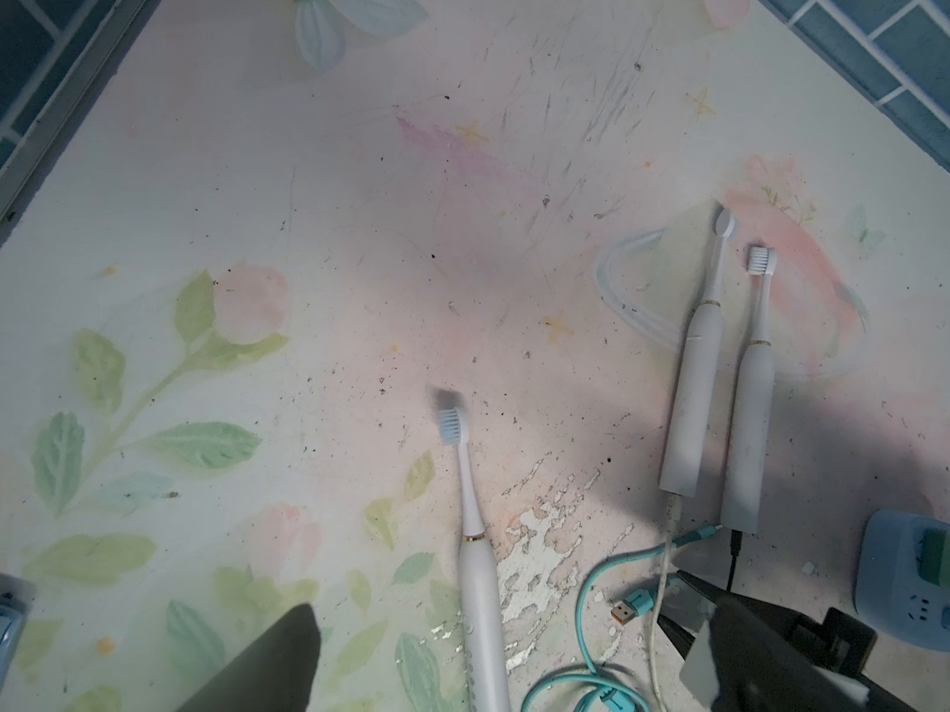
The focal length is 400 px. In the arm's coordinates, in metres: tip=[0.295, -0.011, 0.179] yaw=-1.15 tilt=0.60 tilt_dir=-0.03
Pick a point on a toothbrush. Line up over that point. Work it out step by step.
Toothbrush: pixel (706, 324)
Spot straight below the gripper: (437, 484)
Gap right in the picture: about 0.194 m
Gap up in the picture: about 0.104 m
Picture right, in the arm's axes = (cos(yaw), sin(yaw)) = (cos(-1.15), sin(-1.15)) = (0.408, -0.913)
Picture up, in the arm's axes = (-sin(yaw), cos(yaw)) = (0.913, 0.408)
Move = gap right * picture right + gap up * picture up = 0.194 * (0.408, -0.913) + 0.104 * (0.913, 0.408) = (0.174, -0.135) m
New position = tip + move = (0.295, -0.011) + (0.174, -0.135) = (0.469, -0.146) m
Distance to move = sqrt(0.174^2 + (-0.135)^2) = 0.220 m
Lined up before moving (within 0.02 m)? 0.220 >= 0.02, so no
